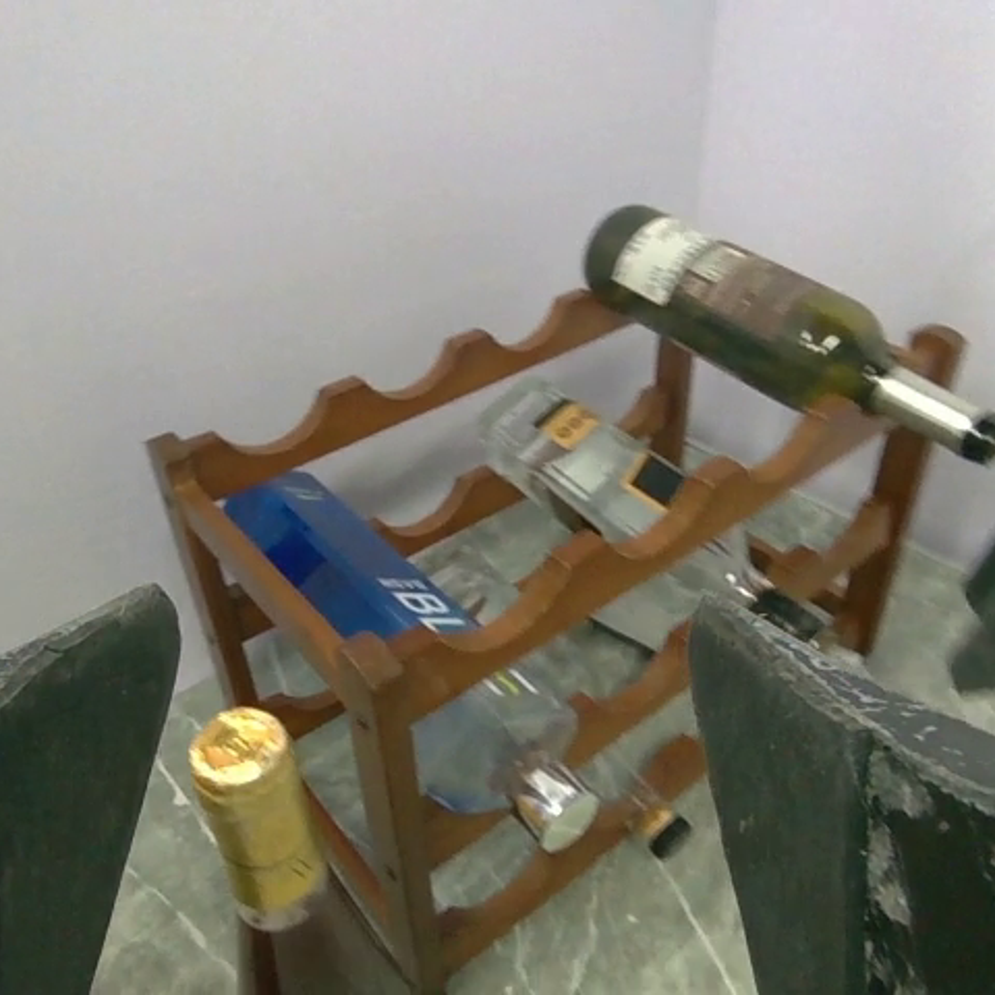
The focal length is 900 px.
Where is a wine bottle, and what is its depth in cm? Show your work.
Pixel: (761, 316)
Edges: (771, 396), (826, 286)
Apparent size = sqrt((826 - 771)^2 + (396 - 286)^2) = 123 px
Real size: about 7.1 cm
Depth = focal length * real size / apparent size = 900 * 7.1 / 123 = 52.0 cm
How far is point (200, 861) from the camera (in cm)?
57.7
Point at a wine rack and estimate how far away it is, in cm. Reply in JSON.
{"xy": [415, 685], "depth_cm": 36.6}
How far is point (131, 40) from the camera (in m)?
0.49
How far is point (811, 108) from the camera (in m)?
0.74
